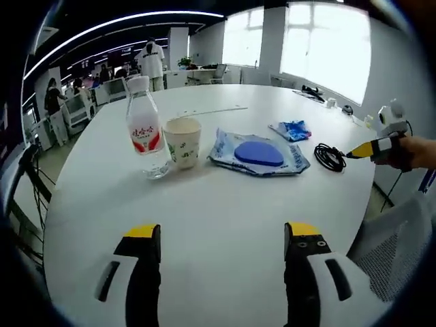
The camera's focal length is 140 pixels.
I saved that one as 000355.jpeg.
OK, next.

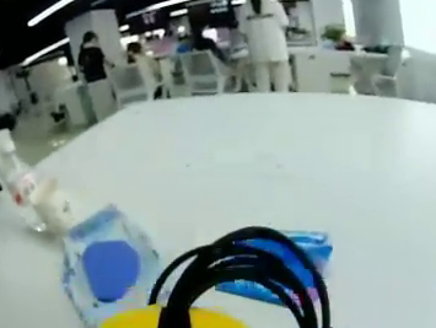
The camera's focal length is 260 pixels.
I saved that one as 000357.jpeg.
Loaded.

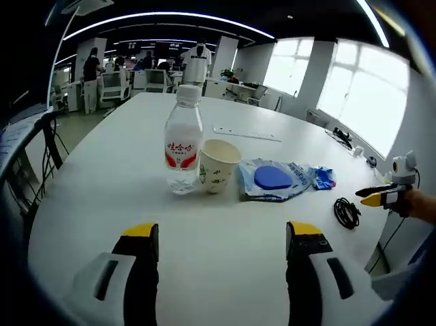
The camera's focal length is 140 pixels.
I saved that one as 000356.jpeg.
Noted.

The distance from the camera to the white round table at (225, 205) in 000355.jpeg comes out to 21.7 centimeters.
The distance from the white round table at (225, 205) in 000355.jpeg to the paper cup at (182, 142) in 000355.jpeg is 12.3 centimeters.
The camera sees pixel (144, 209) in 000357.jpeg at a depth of 41.7 centimeters.
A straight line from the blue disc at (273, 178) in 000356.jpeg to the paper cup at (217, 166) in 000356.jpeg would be 16.9 centimeters long.
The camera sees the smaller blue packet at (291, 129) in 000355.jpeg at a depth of 42.4 centimeters.
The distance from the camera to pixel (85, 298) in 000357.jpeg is 25.2 centimeters.
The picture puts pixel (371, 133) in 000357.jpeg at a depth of 58.6 centimeters.
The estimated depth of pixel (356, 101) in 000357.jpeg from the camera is 83.3 centimeters.
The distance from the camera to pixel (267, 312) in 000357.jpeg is 23.3 centimeters.
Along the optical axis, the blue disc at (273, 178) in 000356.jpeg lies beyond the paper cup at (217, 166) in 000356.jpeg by 10.3 centimeters.
